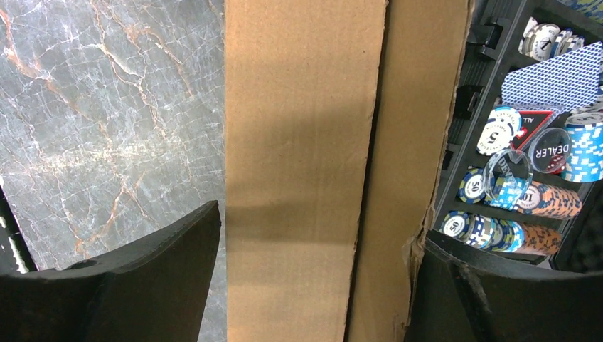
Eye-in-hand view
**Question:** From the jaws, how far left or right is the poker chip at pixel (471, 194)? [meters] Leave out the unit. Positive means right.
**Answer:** 0.186

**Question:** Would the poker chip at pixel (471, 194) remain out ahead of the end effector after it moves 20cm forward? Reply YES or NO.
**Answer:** NO

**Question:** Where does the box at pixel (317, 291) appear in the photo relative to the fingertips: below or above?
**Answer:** below

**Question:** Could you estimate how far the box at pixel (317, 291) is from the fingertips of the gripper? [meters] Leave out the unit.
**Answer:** 0.042

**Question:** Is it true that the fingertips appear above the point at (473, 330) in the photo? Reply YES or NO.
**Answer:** YES

